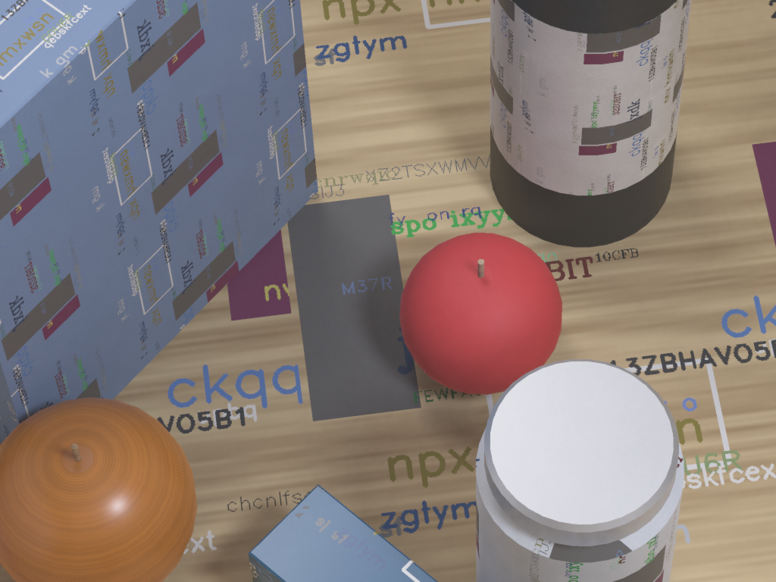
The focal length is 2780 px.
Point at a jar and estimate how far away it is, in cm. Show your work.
Pixel: (578, 479)
Endpoints: (476, 470), (683, 470)
Apparent span = 683 − 476 = 207 px
Actual span ≈ 7.2 cm
Depth = focal length × actual span ÷ apparent span = 2780 × 7.2 ÷ 207 = 96.7 cm
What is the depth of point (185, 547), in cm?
104.2
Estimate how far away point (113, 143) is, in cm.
98.7
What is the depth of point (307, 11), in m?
1.21
